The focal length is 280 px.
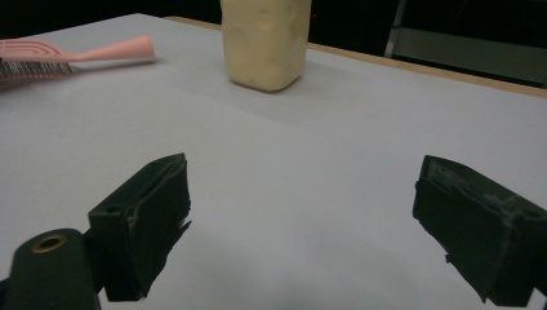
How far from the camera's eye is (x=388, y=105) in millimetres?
318

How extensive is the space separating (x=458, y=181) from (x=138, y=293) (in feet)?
0.28

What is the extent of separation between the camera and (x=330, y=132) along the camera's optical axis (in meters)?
0.27

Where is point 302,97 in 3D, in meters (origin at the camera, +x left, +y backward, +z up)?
(-0.035, -0.328, 0.067)

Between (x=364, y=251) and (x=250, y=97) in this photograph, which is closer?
(x=364, y=251)

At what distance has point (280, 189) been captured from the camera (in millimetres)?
209

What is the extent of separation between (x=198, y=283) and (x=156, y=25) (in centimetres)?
55.8

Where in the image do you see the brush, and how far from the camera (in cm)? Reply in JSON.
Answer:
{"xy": [120, 49], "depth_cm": 37.6}

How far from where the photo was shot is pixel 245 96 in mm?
326

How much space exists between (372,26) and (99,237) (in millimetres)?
1766

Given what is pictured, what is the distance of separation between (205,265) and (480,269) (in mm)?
133

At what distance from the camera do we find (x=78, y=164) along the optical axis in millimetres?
224

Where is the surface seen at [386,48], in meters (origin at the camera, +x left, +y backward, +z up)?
(-0.652, -1.607, 0.611)

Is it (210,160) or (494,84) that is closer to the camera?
(210,160)

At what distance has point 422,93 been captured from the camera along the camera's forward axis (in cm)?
34.4

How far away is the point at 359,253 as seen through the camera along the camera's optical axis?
0.17 m

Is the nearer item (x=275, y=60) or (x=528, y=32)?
(x=275, y=60)

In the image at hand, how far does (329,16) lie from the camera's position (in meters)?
1.76
